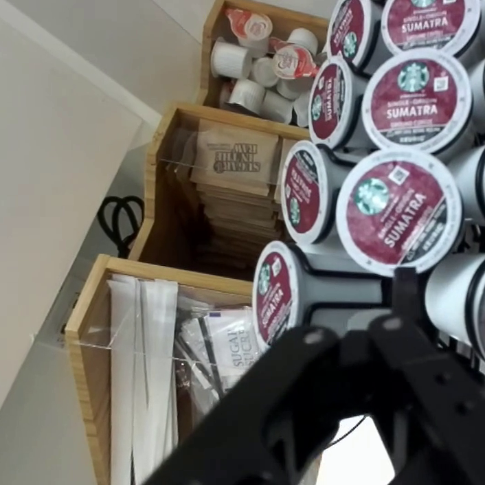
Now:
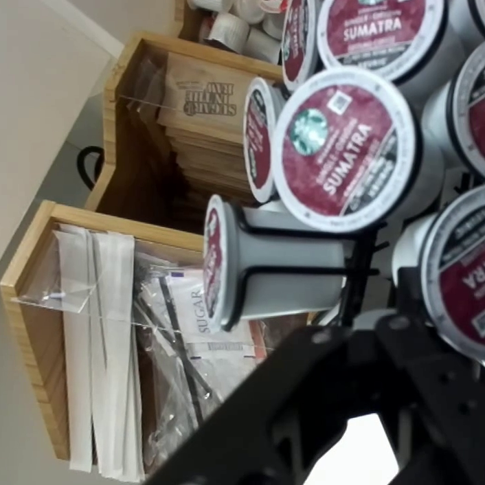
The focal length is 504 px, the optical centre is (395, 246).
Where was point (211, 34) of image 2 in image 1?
[232, 98]
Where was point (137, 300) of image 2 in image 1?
[178, 339]
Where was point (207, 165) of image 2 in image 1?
[232, 214]
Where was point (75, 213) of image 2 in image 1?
[126, 264]
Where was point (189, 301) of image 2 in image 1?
[225, 338]
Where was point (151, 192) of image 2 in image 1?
[180, 240]
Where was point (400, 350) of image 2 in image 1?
on the gripper
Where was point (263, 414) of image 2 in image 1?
on the gripper
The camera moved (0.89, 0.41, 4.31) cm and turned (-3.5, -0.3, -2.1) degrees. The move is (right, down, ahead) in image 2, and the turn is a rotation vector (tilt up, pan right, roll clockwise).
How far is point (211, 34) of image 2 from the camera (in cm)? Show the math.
In image 1: (232, 98)
Lens distortion: small
Corrected for the turn = (232, 98) rotated by (3.5, 0.3, 2.1) degrees = (238, 58)
Shift in x = 238 − 211 = 27 px
Pixels from centre = 238 − 395 = -157 px
Depth = (focal length × move right − pixels from centre × move ahead) / shift = (504 × 0.89 − (-157) × 4.31) / 27 = (448.56 − (-676.67)) / 27 = 1125.23 / 27 = 41.7 cm
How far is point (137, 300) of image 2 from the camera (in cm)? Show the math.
In image 1: (178, 339)
Lens distortion: small
Corrected for the turn = (178, 339) rotated by (3.5, 0.3, 2.1) degrees = (180, 299)
Shift in x = 180 − 137 = 43 px
Pixels from centre = 180 − 395 = -215 px
Depth = (focal length × move right − pixels from centre × move ahead) / shift = (504 × 0.89 − (-215) × 4.31) / 43 = (448.56 − (-926.65)) / 43 = 1375.21 / 43 = 32.0 cm
